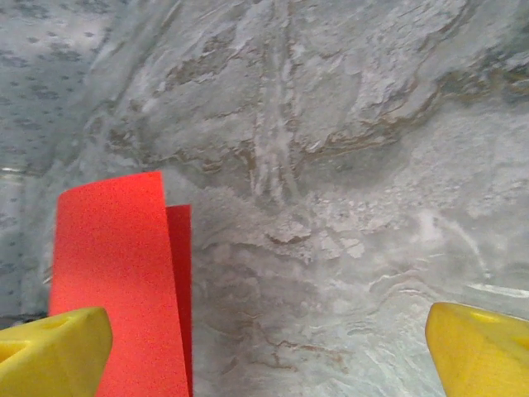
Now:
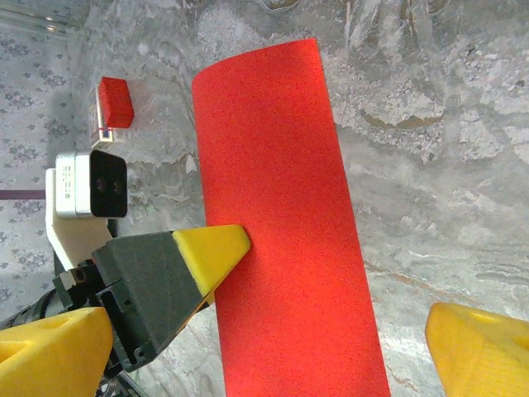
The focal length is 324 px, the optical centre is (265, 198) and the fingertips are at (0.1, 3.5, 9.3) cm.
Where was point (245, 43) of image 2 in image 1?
[187, 191]
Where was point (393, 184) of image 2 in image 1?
[292, 281]
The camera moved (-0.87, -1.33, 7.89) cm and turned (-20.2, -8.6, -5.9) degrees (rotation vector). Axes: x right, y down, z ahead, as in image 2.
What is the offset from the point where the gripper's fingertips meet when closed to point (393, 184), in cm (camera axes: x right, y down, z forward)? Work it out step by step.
In image 1: (292, 281)
Lens distortion: small
Without the rotation = (292, 281) rotated by (20.2, 8.6, 5.9) degrees = (338, 170)
Shift in x = 338 - 393 = -55 px
Pixels from centre = 338 - 265 = 73 px
Depth = (focal length * move right - pixels from centre * move ahead) / shift = (324 * (-0.87) - 73 * 7.89) / (-55) = (-281.88 - 575.97) / (-55) = -857.85 / (-55) = 15.6 cm
Right of the camera = (x - centre x) * depth / focal length = (393 - 265) * 15.6 / 324 = 6.2 cm
Down from the camera = (y - centre y) * depth / focal length = (184 - 198) * 15.6 / 324 = -0.7 cm
From the fingertips = (right, down, depth) - fingertips = (6.2, -0.7, 15.6) - (0.1, 3.5, 9.3) = (6.1, -4.2, 6.3) cm
If I closed now, would that point be between the fingertips? no
